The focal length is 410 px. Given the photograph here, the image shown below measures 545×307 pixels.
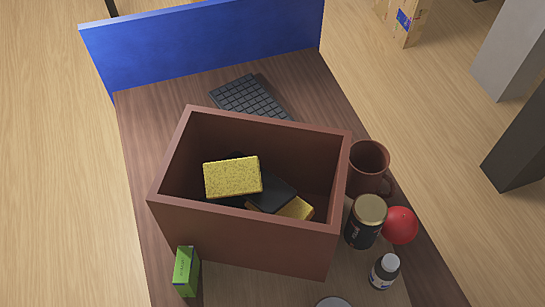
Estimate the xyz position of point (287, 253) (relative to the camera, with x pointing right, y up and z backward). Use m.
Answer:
(0.026, -0.170, -0.703)

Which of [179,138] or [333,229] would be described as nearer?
[333,229]

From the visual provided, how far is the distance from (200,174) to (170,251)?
16.5 centimetres

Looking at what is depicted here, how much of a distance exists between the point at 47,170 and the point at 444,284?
6.079ft

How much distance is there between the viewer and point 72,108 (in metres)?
2.221

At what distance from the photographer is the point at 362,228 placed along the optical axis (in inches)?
29.22

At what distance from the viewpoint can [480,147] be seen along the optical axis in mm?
2071

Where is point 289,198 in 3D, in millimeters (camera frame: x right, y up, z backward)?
(30, -77, -710)

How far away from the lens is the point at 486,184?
6.381 ft

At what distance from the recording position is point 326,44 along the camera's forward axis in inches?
99.27

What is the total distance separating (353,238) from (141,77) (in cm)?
66.1

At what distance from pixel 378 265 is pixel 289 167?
0.827 feet

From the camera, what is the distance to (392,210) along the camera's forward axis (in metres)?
0.803

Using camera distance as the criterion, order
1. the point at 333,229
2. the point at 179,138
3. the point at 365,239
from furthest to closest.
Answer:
the point at 365,239
the point at 179,138
the point at 333,229

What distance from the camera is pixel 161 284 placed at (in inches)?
31.00

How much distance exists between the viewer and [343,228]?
2.791 feet

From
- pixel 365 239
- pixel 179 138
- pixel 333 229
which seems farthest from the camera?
pixel 365 239

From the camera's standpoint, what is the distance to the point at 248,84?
41.90 inches

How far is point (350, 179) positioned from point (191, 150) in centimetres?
32.3

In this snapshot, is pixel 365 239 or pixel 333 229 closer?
pixel 333 229

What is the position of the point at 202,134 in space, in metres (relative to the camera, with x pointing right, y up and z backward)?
(-0.133, 0.036, -0.798)

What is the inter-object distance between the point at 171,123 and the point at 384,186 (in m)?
0.524
